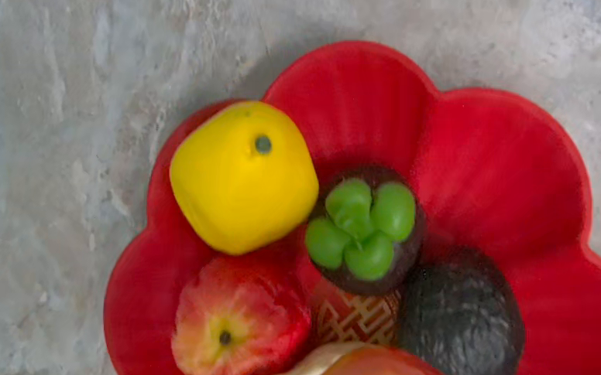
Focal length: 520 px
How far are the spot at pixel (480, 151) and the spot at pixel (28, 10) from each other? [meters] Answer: 0.334 m
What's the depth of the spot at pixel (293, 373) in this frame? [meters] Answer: 0.227 m
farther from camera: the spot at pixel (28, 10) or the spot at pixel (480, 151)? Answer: the spot at pixel (28, 10)
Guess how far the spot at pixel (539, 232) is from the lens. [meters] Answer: 0.231 m
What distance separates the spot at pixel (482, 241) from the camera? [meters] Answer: 0.260 m
